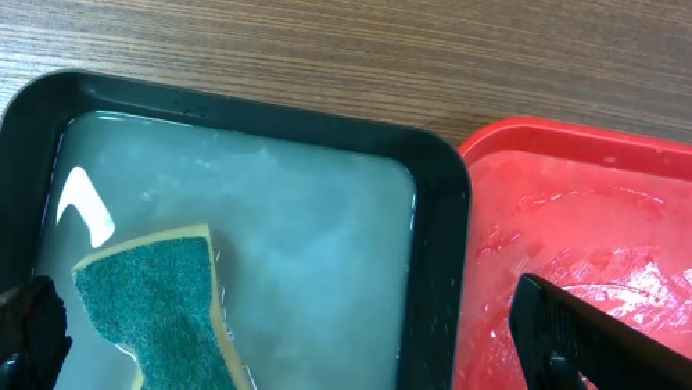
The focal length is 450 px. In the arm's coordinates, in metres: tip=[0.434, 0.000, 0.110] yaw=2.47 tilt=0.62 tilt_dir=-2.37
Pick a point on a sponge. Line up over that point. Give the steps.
Sponge: pixel (146, 283)
Where the gripper would land: (263, 253)
Error right in the image ≈ -0.047 m
Error up in the image ≈ -0.009 m
Image right, in the arm's axes = (cos(yaw), sin(yaw)) = (cos(2.47), sin(2.47)) = (-0.783, 0.622)
Image up, in the arm's axes = (-sin(yaw), cos(yaw)) = (-0.622, -0.783)
Move = error right · image right + error up · image up = -0.047 · (-0.783, 0.622) + (-0.009) · (-0.622, -0.783) = (0.042, -0.022) m
Target = tip + move = (0.434, 0.000) + (0.042, -0.022) = (0.476, -0.022) m
Distance to move = √(0.042² + (-0.022)²) = 0.047 m
Already lined up (within 0.02 m)? 0.047 ≥ 0.02, so no
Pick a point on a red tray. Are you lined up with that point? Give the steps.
Red tray: pixel (602, 203)
Where the gripper would land: (263, 253)
Error right in the image ≈ 0.175 m
Error up in the image ≈ 0.024 m
Image right, in the arm's axes = (cos(yaw), sin(yaw)) = (cos(2.47), sin(2.47)) = (-0.783, 0.622)
Image up, in the arm's axes = (-sin(yaw), cos(yaw)) = (-0.622, -0.783)
Move = error right · image right + error up · image up = 0.175 · (-0.783, 0.622) + 0.024 · (-0.622, -0.783) = (-0.152, 0.090) m
Target = tip + move = (0.434, 0.000) + (-0.152, 0.090) = (0.282, 0.090) m
Distance to move = √((-0.152)² + 0.090²) = 0.177 m
Lined up (within 0.02 m)? 0.177 ≥ 0.02, so no
